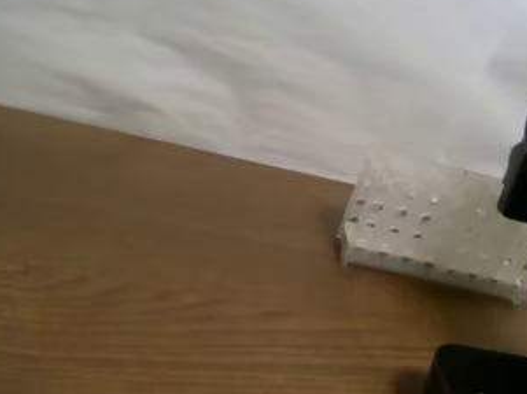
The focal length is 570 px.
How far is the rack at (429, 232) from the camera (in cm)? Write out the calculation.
Actual size ≈ 10.5 cm
Opposite edges: (433, 280), (458, 169)
Size in pixels = √((458 - 433)² + (280 - 169)²) = 114 px
Distance from the camera = focal length · actual size / size in pixels = 570 · 10.5 / 114 = 52.5 cm
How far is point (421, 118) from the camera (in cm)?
63.5
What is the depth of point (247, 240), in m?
0.500
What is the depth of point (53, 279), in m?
0.390
